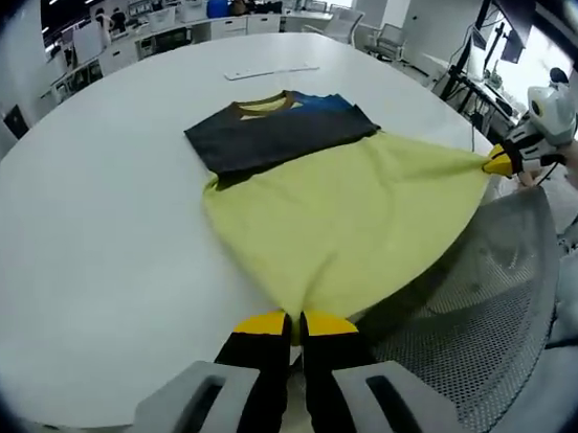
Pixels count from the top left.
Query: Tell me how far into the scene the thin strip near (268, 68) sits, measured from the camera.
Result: Approximately 539mm.
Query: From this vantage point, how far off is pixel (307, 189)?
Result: Looks like 236mm.
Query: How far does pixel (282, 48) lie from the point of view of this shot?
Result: About 692mm.
